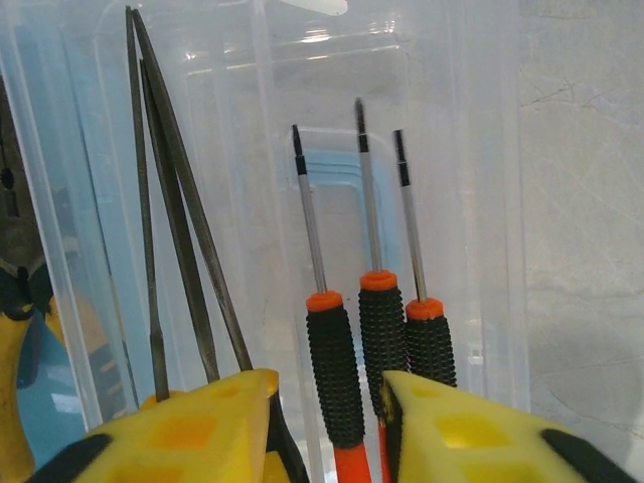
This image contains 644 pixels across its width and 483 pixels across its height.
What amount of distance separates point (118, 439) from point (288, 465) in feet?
0.25

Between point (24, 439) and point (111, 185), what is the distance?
0.13 metres

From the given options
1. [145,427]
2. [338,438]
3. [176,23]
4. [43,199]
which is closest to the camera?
[145,427]

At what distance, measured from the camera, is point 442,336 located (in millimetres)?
117

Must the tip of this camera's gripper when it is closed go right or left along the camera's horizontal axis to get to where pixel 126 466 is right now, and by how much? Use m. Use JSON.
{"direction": "left", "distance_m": 0.030}

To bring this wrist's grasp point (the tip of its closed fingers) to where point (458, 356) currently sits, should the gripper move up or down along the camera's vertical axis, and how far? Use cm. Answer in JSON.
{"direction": "down", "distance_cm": 3.5}

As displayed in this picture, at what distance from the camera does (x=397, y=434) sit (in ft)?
0.26

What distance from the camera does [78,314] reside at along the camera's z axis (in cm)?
15.6

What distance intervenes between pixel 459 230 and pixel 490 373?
9.2 cm

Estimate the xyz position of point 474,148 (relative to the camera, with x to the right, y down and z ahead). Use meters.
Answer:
(0.089, -0.053, 0.222)

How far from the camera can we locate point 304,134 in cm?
22.3

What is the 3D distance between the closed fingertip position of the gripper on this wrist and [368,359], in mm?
31

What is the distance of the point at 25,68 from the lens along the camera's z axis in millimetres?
146

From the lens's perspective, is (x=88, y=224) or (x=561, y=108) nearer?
(x=88, y=224)

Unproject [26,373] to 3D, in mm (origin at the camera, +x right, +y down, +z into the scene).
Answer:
(-120, 54, 161)

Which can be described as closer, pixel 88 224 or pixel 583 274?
pixel 88 224

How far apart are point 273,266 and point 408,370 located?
12.9 centimetres

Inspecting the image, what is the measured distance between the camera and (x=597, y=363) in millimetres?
241

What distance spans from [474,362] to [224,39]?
0.24 metres

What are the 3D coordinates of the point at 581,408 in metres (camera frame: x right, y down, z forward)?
(0.166, 0.104, 0.246)

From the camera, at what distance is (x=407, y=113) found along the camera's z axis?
0.722 feet

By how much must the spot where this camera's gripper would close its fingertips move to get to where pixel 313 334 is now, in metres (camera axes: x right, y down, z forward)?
(-0.003, -0.008, 0.026)

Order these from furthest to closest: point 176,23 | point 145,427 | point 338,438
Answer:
point 176,23 → point 338,438 → point 145,427

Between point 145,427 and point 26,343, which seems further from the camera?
point 26,343

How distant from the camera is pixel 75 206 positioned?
156 millimetres

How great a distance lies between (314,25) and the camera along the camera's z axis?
8.41 inches

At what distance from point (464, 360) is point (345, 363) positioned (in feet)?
0.51
